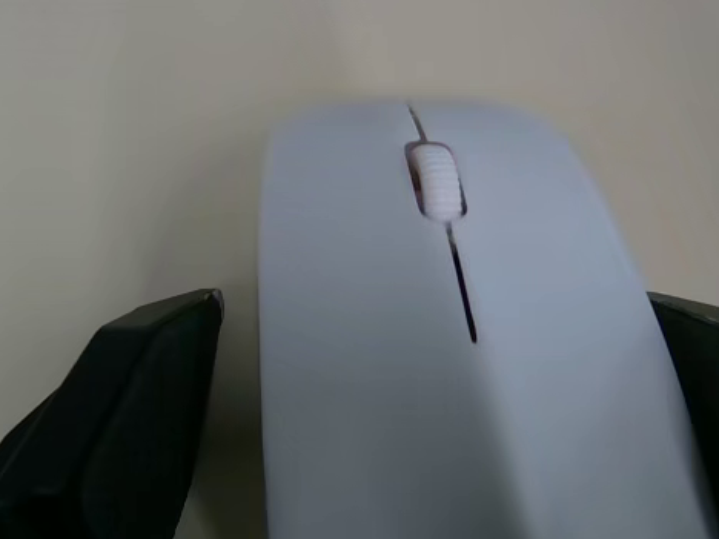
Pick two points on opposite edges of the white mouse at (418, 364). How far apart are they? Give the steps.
Actual span ≈ 5.6 cm
Opposite edges: (261, 368), (668, 358)
Span in the image = √((668 - 261)² + (368 - 358)²) = 407 px
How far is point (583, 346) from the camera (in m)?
0.08
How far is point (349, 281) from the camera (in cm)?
8.4
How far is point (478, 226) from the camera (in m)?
0.09
